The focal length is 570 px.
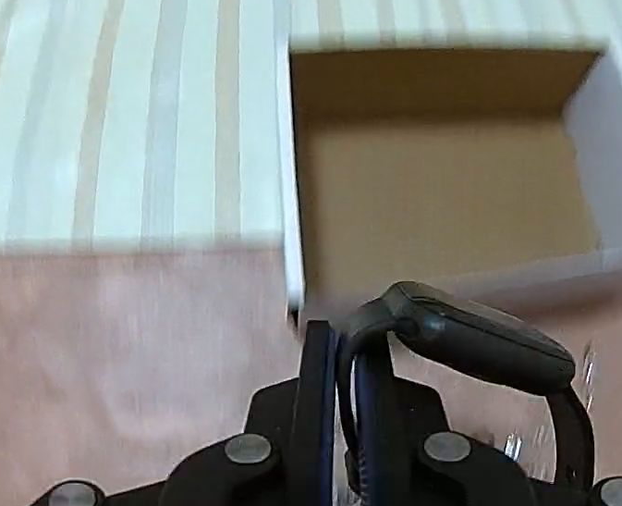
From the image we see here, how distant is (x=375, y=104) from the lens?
0.306m

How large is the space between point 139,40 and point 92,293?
16.4cm

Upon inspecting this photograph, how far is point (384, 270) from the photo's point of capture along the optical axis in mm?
288

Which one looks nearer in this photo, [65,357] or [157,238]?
[65,357]

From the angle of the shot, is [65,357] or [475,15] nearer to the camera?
[65,357]

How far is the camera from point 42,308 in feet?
0.905

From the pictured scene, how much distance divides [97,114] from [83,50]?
5.3cm

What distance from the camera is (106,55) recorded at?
12.86 inches

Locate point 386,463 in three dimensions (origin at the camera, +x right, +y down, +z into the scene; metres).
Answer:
(0.011, 0.031, 0.077)

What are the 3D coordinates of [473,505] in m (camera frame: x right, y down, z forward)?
(0.020, 0.033, 0.065)

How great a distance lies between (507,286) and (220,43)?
224mm

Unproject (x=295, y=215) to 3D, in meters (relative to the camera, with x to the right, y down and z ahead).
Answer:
(-0.006, -0.015, 0.233)

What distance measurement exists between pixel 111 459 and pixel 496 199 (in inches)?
9.62

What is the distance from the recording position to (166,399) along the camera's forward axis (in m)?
0.265

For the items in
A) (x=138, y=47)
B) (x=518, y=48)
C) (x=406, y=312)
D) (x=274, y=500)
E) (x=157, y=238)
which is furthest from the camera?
(x=138, y=47)

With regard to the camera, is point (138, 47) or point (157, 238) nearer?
point (157, 238)

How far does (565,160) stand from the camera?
1.014 feet

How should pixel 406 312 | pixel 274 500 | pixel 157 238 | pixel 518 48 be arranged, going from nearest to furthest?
pixel 274 500
pixel 406 312
pixel 518 48
pixel 157 238

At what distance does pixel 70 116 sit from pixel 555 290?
0.944ft

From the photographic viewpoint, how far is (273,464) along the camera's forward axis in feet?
0.248

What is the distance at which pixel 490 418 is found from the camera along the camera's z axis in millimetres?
265

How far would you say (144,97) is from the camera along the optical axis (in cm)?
31.8

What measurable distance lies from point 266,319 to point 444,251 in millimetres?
98
